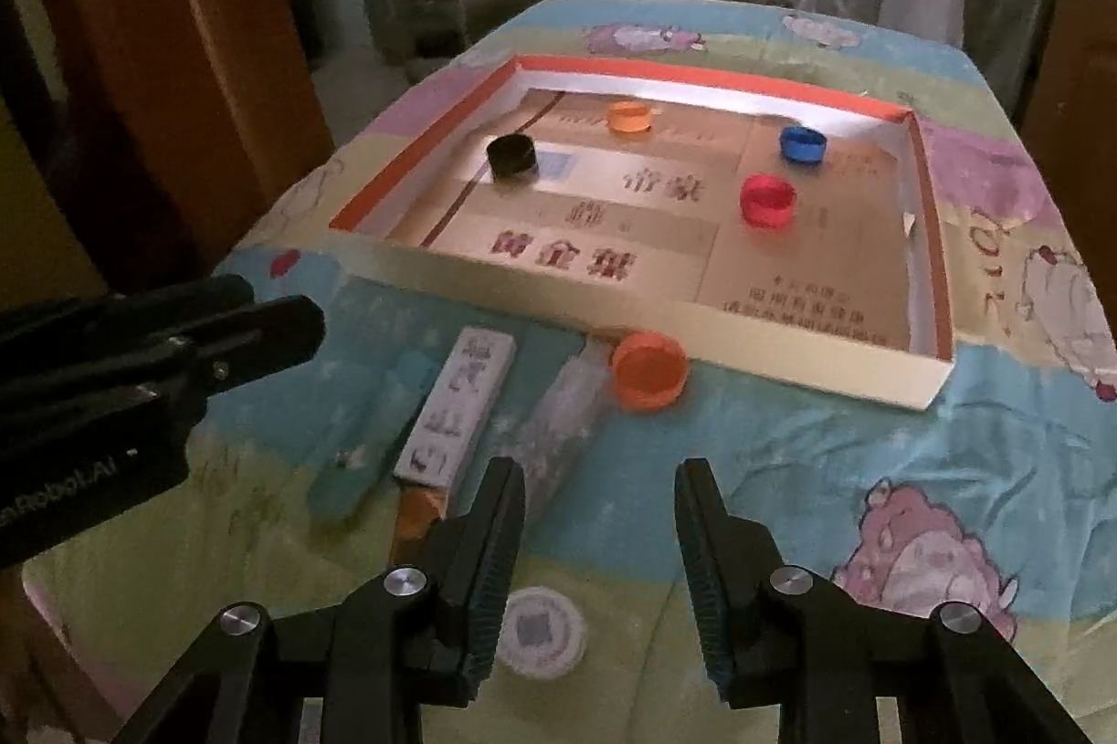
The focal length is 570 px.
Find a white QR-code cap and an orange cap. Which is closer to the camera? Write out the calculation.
White QR-code cap: pixel (545, 631), depth ≈ 15.5 cm
Orange cap: pixel (651, 367), depth ≈ 22.4 cm
Compare the depths: 15.5 < 22.4
Answer: white QR-code cap
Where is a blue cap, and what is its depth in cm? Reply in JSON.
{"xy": [804, 145], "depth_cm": 31.8}
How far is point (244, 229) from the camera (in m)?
0.333
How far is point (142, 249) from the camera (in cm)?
26.1
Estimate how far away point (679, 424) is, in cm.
21.5
